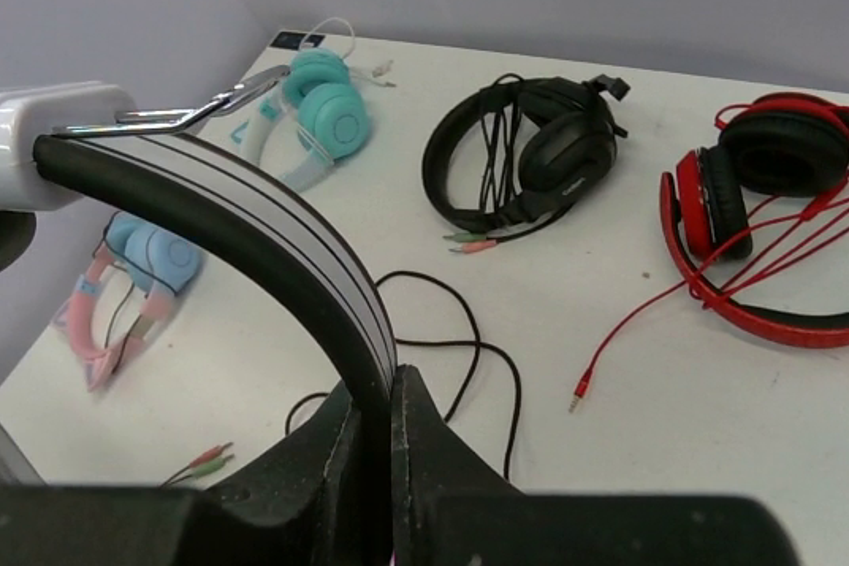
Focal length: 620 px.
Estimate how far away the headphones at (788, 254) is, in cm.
44.6
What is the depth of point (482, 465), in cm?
8.6
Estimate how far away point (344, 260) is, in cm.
11.6
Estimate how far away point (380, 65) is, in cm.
81.0
